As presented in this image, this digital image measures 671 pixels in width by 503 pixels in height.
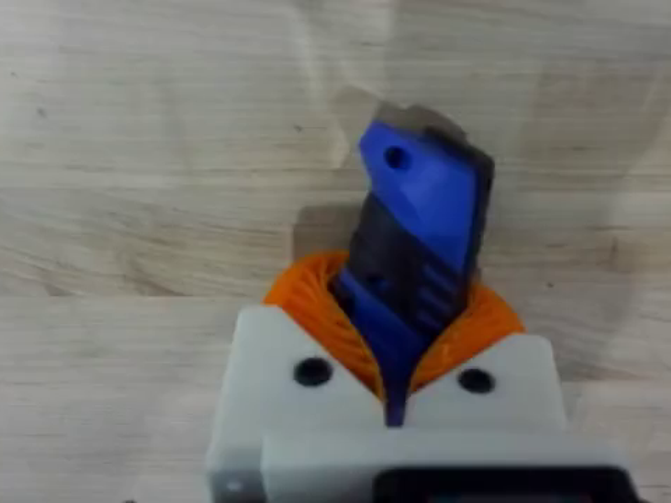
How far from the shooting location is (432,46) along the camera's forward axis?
0.545 feet

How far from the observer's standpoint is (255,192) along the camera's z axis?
192mm

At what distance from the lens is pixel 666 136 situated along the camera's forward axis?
0.175 meters

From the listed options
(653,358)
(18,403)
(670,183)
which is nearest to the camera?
(670,183)

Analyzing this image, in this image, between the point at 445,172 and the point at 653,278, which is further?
the point at 653,278

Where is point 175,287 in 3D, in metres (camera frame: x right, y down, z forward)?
(-0.064, 0.014, 0.212)

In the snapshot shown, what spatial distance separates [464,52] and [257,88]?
7.1 cm

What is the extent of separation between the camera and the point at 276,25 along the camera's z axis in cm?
16.6

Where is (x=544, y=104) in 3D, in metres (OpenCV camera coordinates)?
(0.073, -0.052, 0.172)

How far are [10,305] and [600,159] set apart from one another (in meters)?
0.238

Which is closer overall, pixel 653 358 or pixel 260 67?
pixel 260 67

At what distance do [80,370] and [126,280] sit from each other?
0.177 ft

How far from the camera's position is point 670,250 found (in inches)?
7.68

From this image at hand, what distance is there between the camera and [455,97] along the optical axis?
17.3 centimetres

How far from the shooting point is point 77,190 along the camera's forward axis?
19.5 cm

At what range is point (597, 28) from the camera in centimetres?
16.0

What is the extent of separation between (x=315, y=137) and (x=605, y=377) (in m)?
0.169
